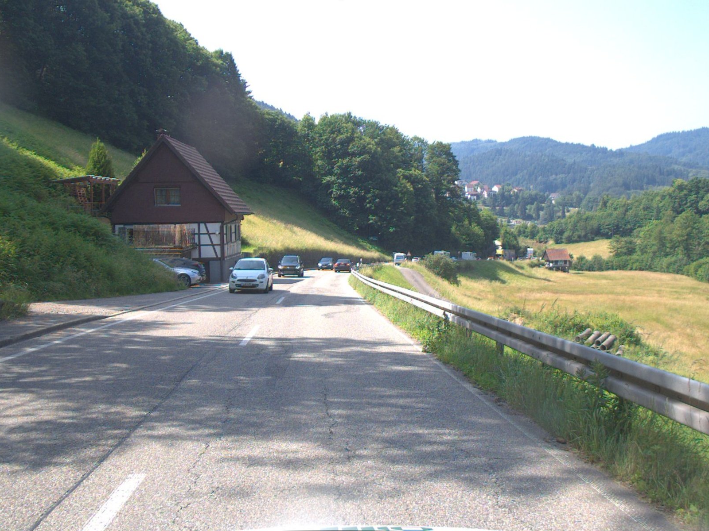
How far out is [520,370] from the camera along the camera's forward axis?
7781 millimetres

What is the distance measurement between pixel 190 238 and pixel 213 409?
3539 cm

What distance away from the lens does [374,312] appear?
829 inches

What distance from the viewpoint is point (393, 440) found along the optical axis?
6281 millimetres

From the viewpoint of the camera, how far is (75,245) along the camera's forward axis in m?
25.6

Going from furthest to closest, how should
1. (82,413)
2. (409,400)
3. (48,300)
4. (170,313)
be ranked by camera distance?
1. (48,300)
2. (170,313)
3. (409,400)
4. (82,413)

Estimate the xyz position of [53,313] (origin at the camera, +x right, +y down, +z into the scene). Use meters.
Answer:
(-7.63, 1.16, 18.00)

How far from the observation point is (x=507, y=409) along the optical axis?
304 inches

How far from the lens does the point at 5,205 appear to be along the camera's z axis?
25952mm

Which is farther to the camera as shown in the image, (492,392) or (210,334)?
(210,334)

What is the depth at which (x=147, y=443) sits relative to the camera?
6.00 m

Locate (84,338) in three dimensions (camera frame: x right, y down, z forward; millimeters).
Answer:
(-5135, 1322, 13489)

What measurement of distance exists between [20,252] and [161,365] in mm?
14557

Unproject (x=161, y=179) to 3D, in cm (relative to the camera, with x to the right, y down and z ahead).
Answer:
(-1157, -491, 4258)

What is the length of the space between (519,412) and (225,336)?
795 cm

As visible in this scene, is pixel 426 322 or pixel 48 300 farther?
pixel 48 300

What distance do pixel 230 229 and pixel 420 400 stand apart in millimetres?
38708

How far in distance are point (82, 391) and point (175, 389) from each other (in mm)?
1063

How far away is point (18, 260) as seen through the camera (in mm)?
22454

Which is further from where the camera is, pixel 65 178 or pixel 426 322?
pixel 65 178

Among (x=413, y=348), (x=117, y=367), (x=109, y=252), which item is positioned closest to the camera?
(x=117, y=367)

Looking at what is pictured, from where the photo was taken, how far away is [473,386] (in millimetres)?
9000

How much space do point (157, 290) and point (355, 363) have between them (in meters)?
20.7
